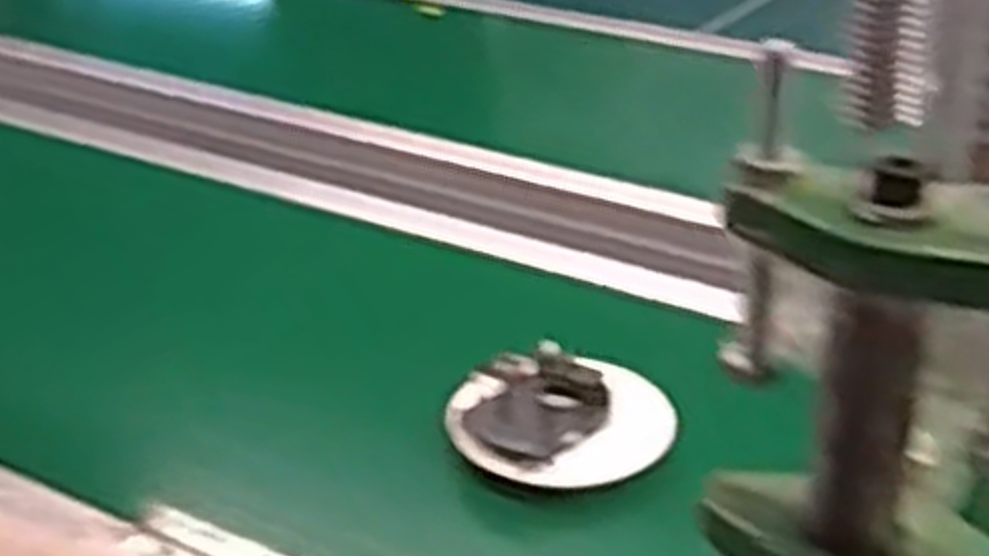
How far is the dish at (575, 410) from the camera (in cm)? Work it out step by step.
Opposite edges: (457, 386), (668, 457)
Physical span: about 13.0 cm
Span in the image = sqrt((668 - 457)^2 + (457 - 386)^2) = 223 px
Focal length: about 1450 px
Depth = focal length * physical span / span in the image = 1450 * 13.0 / 223 = 84.5 cm
